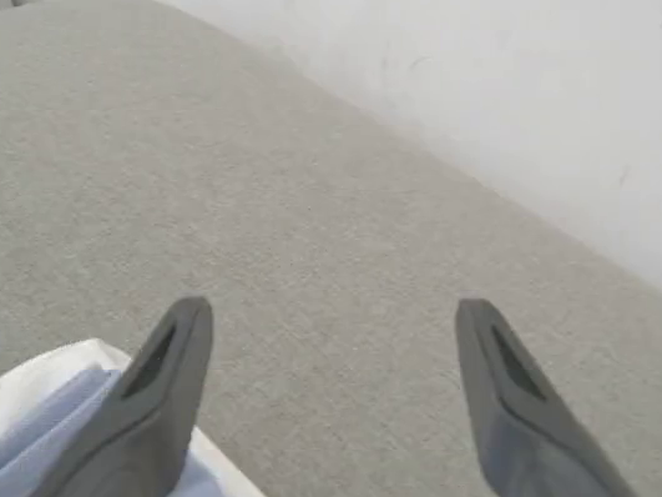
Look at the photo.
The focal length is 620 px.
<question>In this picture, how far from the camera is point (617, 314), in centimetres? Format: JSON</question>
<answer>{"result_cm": 34}</answer>
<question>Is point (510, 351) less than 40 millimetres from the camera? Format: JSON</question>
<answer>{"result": false}</answer>
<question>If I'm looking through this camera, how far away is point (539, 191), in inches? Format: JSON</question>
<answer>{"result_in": 24}</answer>
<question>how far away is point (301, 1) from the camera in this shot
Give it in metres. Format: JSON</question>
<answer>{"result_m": 0.73}</answer>
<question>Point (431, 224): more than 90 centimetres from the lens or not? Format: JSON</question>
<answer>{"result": false}</answer>
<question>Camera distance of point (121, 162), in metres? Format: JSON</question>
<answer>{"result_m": 0.43}</answer>
